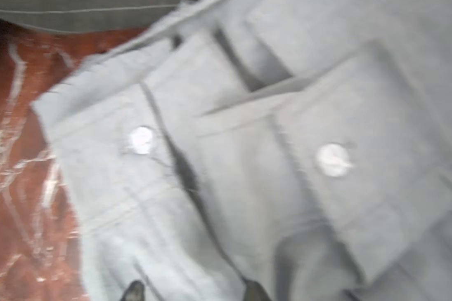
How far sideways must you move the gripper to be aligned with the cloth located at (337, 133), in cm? right: 5.9
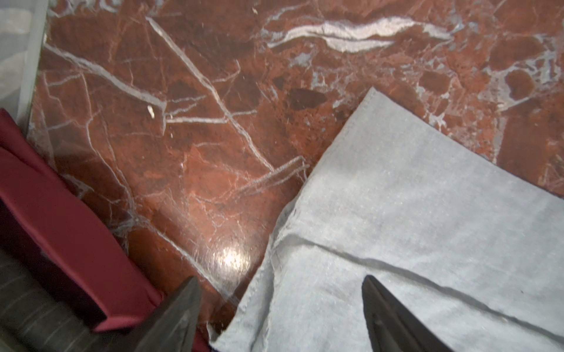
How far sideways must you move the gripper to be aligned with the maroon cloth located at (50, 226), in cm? left: 15.1
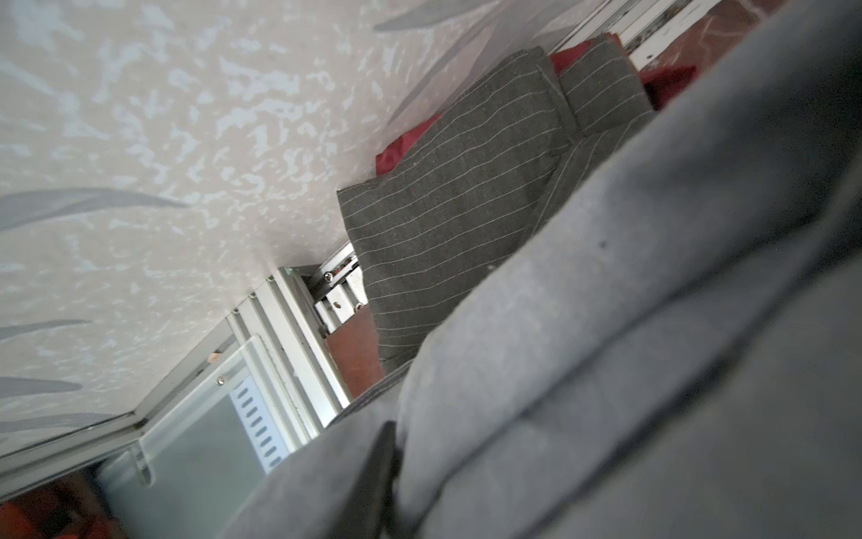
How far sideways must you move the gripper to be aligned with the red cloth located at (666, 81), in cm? right: 15.3
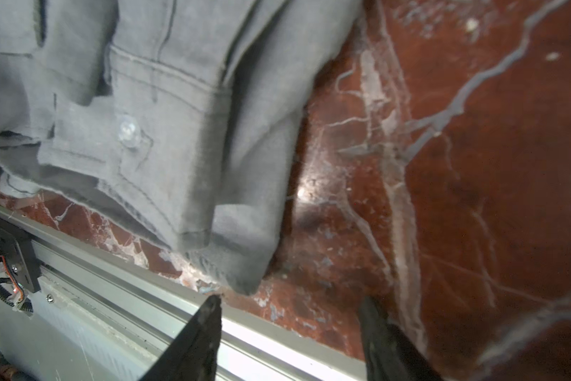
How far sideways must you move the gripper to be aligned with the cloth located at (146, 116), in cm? left: 4.7
